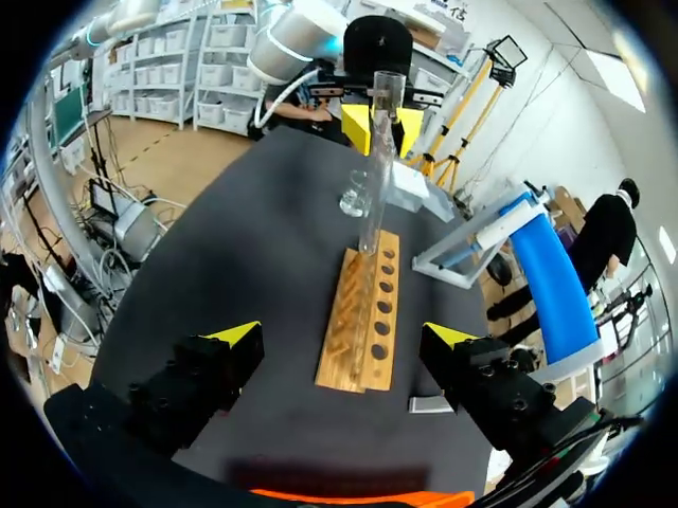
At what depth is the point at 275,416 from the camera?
21.0cm

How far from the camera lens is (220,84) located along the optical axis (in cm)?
145.1

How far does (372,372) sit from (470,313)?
1.077 feet

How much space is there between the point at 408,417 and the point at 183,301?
1.221ft

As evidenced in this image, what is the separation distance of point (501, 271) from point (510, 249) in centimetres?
90.3

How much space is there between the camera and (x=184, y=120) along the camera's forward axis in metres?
1.737

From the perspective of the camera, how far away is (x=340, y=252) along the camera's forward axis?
41.5cm

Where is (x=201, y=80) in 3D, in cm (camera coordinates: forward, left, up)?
(137.7, 137.1, 161.4)

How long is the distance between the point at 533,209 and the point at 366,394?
351mm

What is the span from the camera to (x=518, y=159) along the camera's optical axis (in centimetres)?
192.3

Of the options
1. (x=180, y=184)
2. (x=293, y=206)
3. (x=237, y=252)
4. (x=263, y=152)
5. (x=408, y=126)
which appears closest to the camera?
(x=408, y=126)

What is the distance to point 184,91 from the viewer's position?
4.855 ft

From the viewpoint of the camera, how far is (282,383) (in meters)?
0.242

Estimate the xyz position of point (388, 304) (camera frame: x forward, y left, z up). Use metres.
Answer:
(0.287, -0.060, -0.076)

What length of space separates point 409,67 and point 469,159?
8.216ft

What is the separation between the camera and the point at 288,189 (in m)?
0.479

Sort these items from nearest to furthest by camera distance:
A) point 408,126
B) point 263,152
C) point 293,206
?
point 408,126 < point 293,206 < point 263,152

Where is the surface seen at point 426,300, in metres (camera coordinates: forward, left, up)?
(0.407, -0.162, -0.103)

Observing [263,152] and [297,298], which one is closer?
[297,298]

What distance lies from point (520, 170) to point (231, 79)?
341.5 cm

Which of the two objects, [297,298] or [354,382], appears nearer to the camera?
[354,382]

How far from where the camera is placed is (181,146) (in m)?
1.579

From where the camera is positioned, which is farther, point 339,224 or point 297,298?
point 339,224
